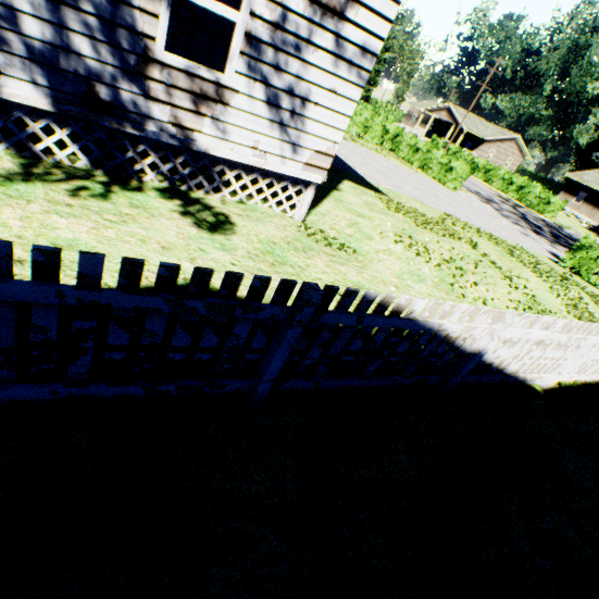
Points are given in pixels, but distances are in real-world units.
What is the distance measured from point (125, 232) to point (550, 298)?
10477 mm

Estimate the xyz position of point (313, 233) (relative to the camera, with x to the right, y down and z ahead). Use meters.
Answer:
(0.25, -1.27, 6.52)

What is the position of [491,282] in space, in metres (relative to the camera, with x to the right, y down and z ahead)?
(4.55, -0.45, 8.36)

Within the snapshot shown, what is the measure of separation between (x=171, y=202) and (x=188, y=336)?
352 centimetres

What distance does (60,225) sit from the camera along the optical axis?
148 inches

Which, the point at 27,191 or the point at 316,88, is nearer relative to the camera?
the point at 27,191

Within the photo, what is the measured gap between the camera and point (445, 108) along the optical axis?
53.1 meters

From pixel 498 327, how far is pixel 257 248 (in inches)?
129

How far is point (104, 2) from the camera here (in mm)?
3813

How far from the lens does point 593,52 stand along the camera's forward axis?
6844 centimetres

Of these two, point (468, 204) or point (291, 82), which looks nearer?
point (291, 82)

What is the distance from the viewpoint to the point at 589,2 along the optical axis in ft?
232

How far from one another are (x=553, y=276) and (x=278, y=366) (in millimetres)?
11196

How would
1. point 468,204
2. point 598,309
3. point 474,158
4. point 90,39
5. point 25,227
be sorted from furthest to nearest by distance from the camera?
point 474,158, point 468,204, point 598,309, point 90,39, point 25,227

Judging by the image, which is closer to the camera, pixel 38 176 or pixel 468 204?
pixel 38 176

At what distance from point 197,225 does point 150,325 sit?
3.12 meters

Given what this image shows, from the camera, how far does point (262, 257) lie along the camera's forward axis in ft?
16.7

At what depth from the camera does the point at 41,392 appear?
7.06 feet

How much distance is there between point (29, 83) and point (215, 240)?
2.91m

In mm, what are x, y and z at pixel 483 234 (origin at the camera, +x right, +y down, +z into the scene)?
(6400, -2326, 12221)

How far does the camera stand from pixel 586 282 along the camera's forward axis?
759 inches

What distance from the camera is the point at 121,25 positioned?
399 cm

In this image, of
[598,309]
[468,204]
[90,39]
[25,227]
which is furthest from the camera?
[468,204]
